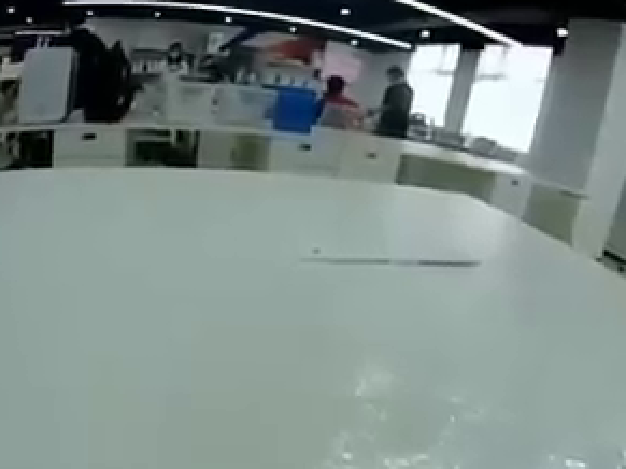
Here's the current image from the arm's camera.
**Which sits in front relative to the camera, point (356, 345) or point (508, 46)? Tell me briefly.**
Between point (508, 46) and point (356, 345), the nearer to the camera turns out to be point (356, 345).

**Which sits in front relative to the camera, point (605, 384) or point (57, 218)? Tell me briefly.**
Between point (57, 218) and point (605, 384), the nearer to the camera turns out to be point (605, 384).

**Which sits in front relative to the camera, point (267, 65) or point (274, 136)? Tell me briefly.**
Between point (274, 136) and point (267, 65), the nearer to the camera turns out to be point (274, 136).

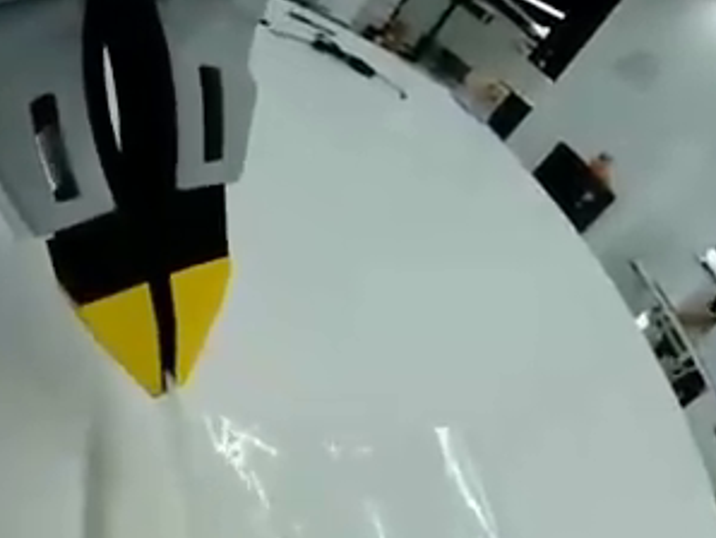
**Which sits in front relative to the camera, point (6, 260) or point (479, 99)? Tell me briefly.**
Between point (479, 99) and point (6, 260), the nearer to the camera turns out to be point (6, 260).

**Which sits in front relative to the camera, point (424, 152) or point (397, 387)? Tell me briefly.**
Between point (397, 387) and point (424, 152), the nearer to the camera turns out to be point (397, 387).

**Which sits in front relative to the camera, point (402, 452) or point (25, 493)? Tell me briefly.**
Between point (25, 493) and point (402, 452), the nearer to the camera turns out to be point (25, 493).

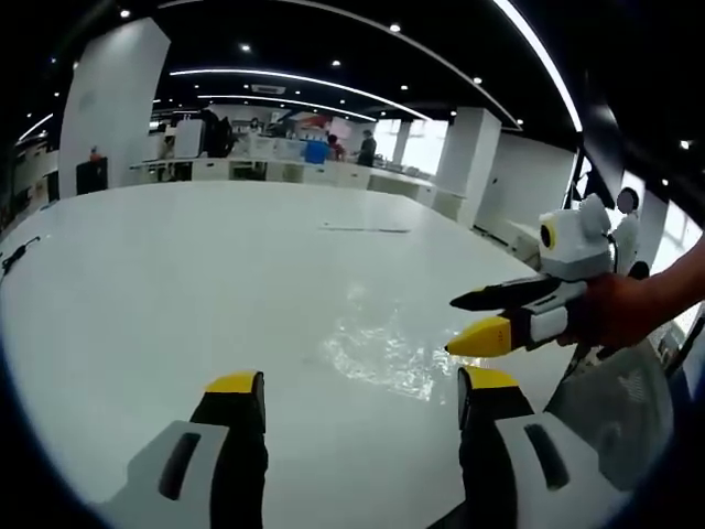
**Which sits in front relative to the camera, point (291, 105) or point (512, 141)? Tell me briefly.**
Between point (512, 141) and point (291, 105), the nearer to the camera turns out to be point (512, 141).

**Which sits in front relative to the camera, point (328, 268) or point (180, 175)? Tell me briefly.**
Between point (180, 175) and point (328, 268), the nearer to the camera turns out to be point (328, 268).

